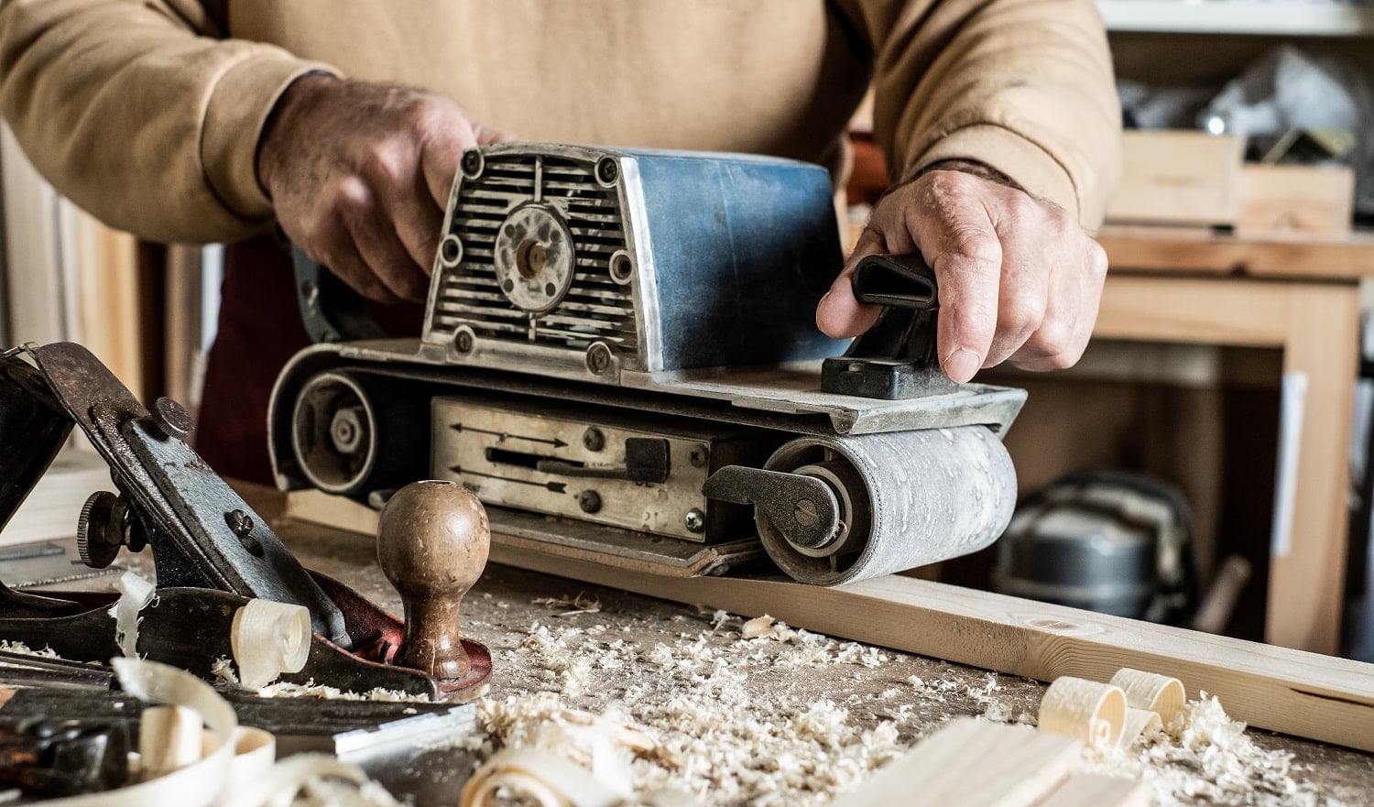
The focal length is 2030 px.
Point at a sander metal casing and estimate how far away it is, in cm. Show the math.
Position in the image: (654, 374)
Edge pixels: (308, 324), (1000, 430)
Size in the image = √((1000 − 308)² + (430 − 324)²) = 700 px
Physical size ≈ 32.0 cm
Depth = focal length × physical size ÷ size in the image = 2030 × 32.0 ÷ 700 = 92.8 cm
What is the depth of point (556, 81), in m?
1.207
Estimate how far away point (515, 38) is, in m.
1.202
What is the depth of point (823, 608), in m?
0.900
